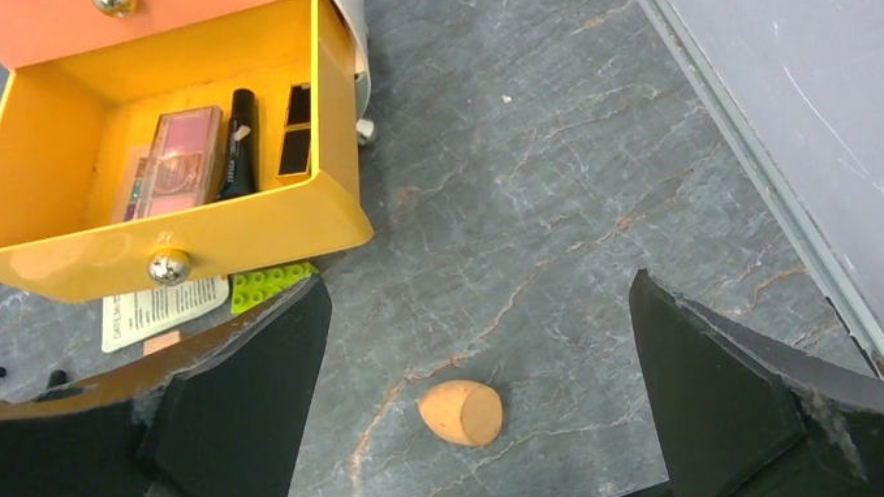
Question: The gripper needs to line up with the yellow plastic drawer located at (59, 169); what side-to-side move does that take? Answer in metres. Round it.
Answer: Seen from the wrist camera, the yellow plastic drawer located at (59, 169) is offset from the fingertips by 0.29m left.

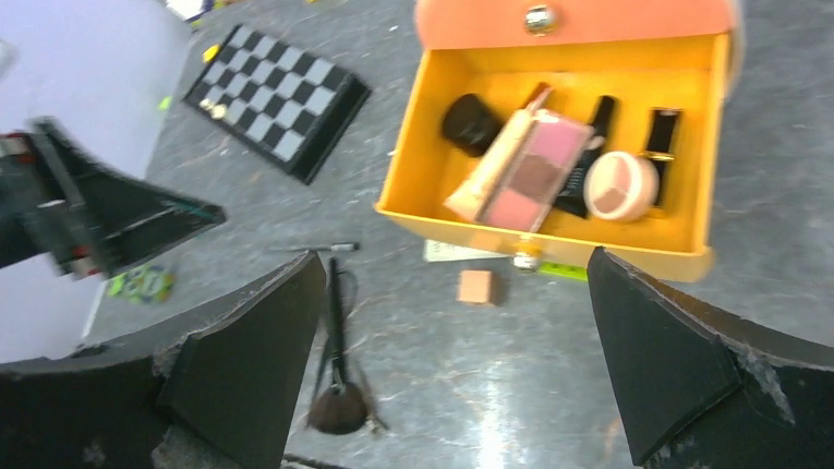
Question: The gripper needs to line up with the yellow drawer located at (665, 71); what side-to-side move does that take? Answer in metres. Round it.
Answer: Seen from the wrist camera, the yellow drawer located at (665, 71) is offset from the fingertips by 0.16m right.

